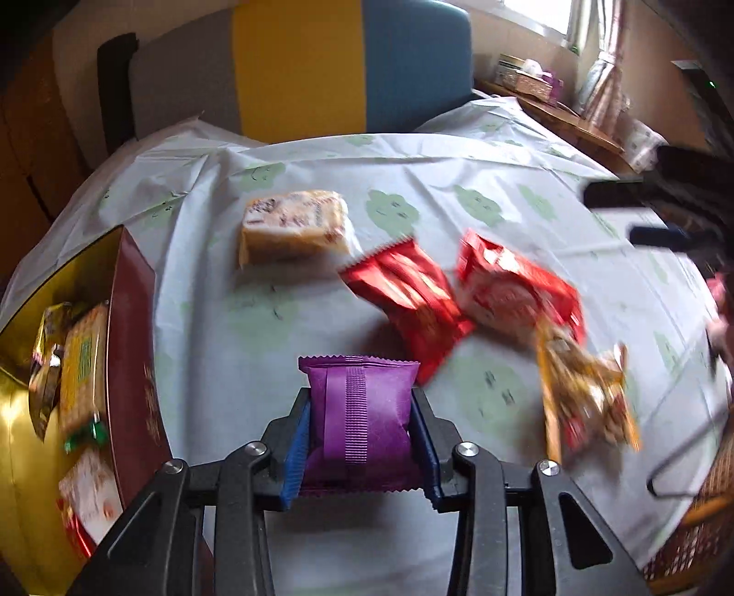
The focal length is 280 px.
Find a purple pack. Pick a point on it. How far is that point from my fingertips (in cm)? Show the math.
Where the fingertips would meet: pixel (360, 393), depth ≈ 13.1 cm
Purple pack: pixel (360, 396), depth ≈ 9.8 cm
Forward = object depth - fingertip depth = 9.8 - 13.1 = -3.3 cm
Right of the fingertips ≈ 0.0 cm
Down from the fingertips ≈ -0.7 cm
Straight-line distance = √(forward² + right² + down²) = √((-3.3)² + 0.0² + (-0.7)²) = 3.4 cm
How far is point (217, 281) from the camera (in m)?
0.17
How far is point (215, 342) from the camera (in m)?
0.15
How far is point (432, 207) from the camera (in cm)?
23.0
